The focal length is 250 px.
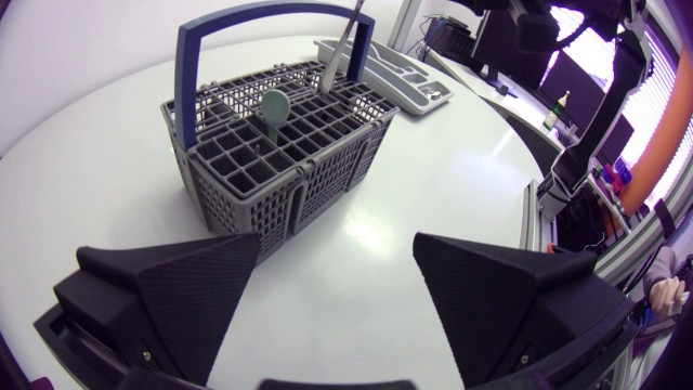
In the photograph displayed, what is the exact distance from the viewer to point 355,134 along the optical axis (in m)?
0.215

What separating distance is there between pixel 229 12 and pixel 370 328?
0.947 ft

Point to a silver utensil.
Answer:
[331, 72]

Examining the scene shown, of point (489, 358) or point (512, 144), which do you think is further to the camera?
point (512, 144)

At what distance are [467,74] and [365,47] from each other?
1.206 meters

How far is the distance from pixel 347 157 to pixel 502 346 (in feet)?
0.700

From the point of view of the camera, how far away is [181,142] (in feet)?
0.492

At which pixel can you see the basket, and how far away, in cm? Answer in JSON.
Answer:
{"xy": [283, 179], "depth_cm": 16.1}

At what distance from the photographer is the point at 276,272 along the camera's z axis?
231mm

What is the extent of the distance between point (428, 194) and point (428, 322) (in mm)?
200

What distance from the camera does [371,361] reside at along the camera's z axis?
185mm

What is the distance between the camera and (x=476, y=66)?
127.9 cm

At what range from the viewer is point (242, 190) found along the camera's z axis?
0.521 ft

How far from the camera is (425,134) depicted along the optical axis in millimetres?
494

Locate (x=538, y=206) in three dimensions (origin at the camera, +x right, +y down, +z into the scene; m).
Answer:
(0.410, 0.060, 0.371)

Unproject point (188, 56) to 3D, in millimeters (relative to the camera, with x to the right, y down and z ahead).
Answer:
(-87, -71, 113)

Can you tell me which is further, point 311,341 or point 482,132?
point 482,132

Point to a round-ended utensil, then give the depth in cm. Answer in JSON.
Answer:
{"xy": [276, 107], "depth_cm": 18.3}

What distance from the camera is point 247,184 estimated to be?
0.153m
